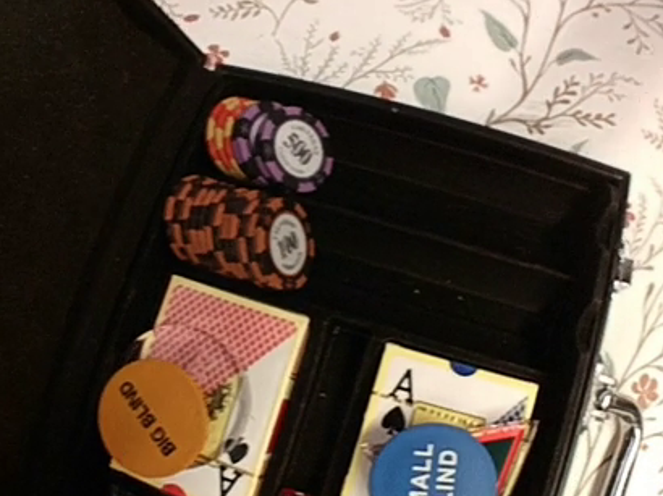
**I want the one farther from the camera, the point at (275, 165) or the point at (223, 23). Tell me briefly.**
The point at (223, 23), by depth.

**Let me know the depth of the point at (482, 285). Tell me briefly.**
Maybe 0.235 metres.

**depth from camera for the point at (620, 107)
Tell me briefly.**
The point at (620, 107) sits about 0.266 metres away.

**Which of the point at (73, 309) or the point at (387, 29) is the shorter distance from the camera? Tell me briefly.**
The point at (73, 309) is nearer the lens.

**Estimate the real-world distance between the point at (275, 165) and the point at (73, 309). Tell me briefly.**
It's about 0.108 metres.

